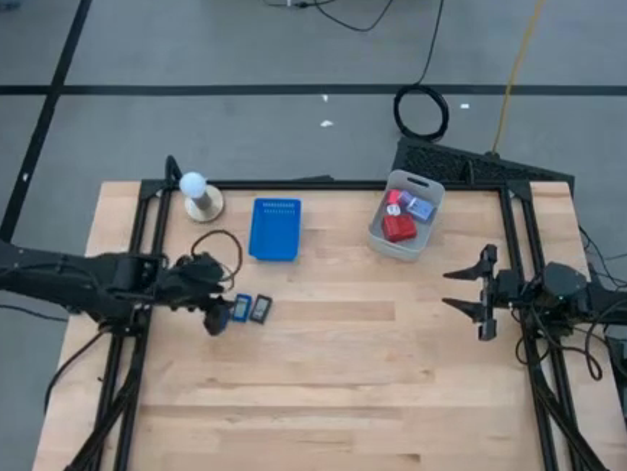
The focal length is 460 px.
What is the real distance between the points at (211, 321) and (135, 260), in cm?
17.8
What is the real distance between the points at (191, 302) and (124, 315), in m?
0.17
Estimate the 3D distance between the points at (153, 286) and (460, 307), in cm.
55.4
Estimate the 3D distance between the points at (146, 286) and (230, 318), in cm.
16.6
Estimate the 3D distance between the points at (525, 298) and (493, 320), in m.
0.08
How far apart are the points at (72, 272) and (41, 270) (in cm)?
4.5
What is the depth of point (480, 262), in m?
0.88
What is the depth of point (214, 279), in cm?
85.7
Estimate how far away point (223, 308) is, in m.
0.86
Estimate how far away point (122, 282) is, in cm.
74.0
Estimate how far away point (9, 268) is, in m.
0.71
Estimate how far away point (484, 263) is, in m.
0.89
